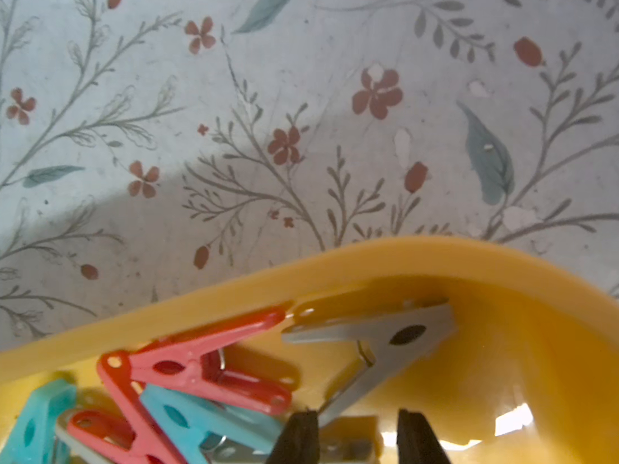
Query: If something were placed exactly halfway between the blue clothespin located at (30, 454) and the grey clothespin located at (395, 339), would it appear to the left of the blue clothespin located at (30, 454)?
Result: No.
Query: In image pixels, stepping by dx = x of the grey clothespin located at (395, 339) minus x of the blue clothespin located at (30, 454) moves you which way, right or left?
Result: Right.
